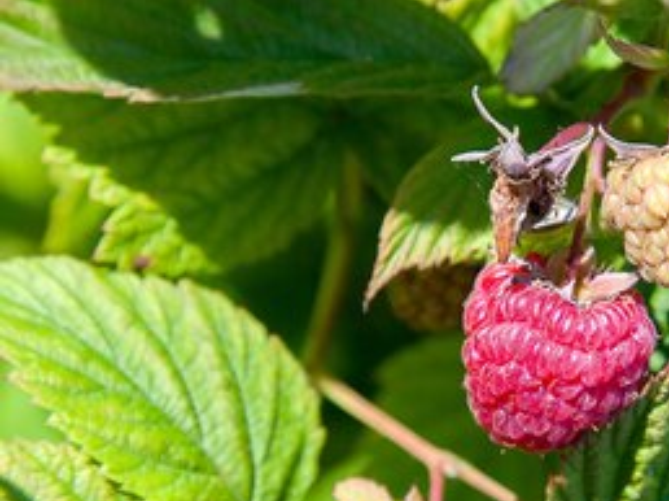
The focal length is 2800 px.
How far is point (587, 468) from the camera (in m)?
0.315
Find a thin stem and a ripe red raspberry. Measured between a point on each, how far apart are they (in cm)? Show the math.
Thin stem: pixel (426, 450), depth ≈ 33.6 cm
Ripe red raspberry: pixel (551, 356), depth ≈ 28.7 cm
Gap in the image plane ≈ 1.9 cm
Depth gap = 33.6 - 28.7 = 4.9 cm
Total distance = sqrt(gap in the image plane^2 + depth gap^2) = sqrt(1.9^2 + 4.9^2) = 5.3 cm
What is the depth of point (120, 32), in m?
0.330
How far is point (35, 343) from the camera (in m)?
0.321
